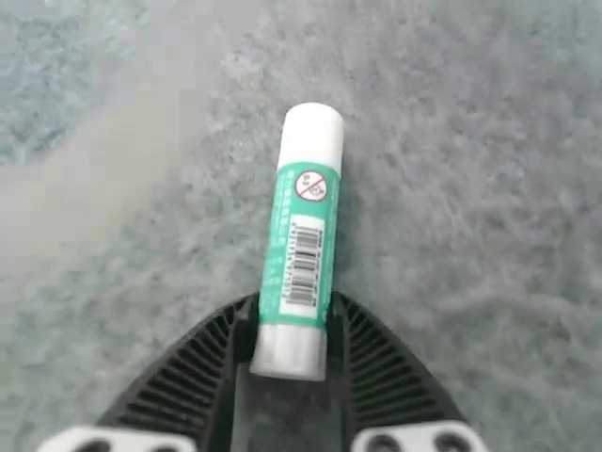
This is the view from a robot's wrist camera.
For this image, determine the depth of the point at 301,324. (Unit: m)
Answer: around 0.118 m
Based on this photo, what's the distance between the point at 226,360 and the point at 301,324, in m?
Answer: around 0.025 m
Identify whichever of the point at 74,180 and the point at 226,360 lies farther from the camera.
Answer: the point at 74,180
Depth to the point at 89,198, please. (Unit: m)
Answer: around 0.169 m
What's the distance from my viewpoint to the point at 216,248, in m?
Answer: around 0.161 m
